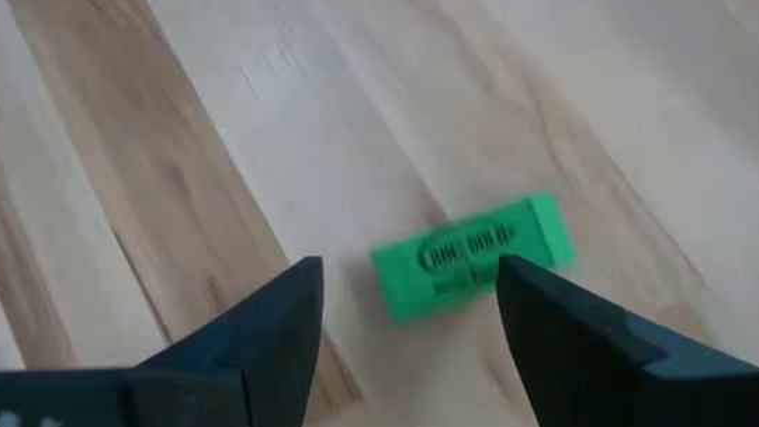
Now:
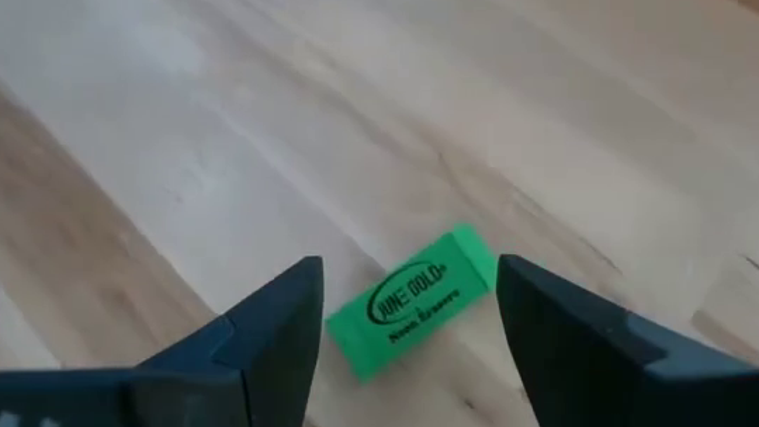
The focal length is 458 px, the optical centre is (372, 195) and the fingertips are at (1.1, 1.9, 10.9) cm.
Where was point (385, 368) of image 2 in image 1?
[423, 318]
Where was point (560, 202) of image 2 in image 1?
[660, 194]
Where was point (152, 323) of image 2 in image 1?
[202, 211]
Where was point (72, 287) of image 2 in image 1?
[131, 149]
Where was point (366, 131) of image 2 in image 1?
[464, 59]
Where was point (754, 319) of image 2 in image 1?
out of view
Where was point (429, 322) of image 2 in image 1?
[480, 284]
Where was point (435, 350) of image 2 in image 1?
[478, 313]
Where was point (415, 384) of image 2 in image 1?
[450, 339]
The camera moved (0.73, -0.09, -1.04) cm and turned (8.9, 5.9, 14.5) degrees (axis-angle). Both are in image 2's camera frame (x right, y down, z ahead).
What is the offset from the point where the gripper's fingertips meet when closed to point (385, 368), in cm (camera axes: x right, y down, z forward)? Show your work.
In image 1: (423, 318)
Lens distortion: small
Corrected for the turn = (423, 318) rotated by (-8.9, -5.9, -14.5) degrees = (417, 384)
Shift in x = 417 - 385 = 32 px
Pixels from centre = 417 - 372 = 45 px
Depth = (focal length * move right - pixels from centre * move ahead) / shift = (458 * 0.73 - 45 * (-1.04)) / 32 = (334.34 - (-46.8)) / 32 = 381.14 / 32 = 11.9 cm
Right of the camera = (x - centre x) * depth / focal length = (385 - 372) * 11.9 / 458 = 0.3 cm
Down from the camera = (y - centre y) * depth / focal length = (368 - 195) * 11.9 / 458 = 4.5 cm
From the fingertips = (right, down, depth) - fingertips = (0.3, 4.5, 11.9) - (1.1, 1.9, 10.9) = (-0.8, 2.6, 1.0) cm
Between the fingers? no
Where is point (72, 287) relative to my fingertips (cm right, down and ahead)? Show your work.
In image 1: (131, 149)
Lens distortion: small
Corrected for the turn = (131, 149) rotated by (-8.9, -5.9, -14.5) degrees = (71, 291)
Shift in y = 291 - 287 = 4 px, too small to triangulate
Depth by eye: about 14.4 cm
Right of the camera: about -9.6 cm
Down from the camera: about 2.9 cm
From the fingertips = (right, down, depth) - fingertips = (-9.6, 2.9, 14.4) - (1.1, 1.9, 10.9) = (-10.7, 1.0, 3.5) cm
Between the fingers? no
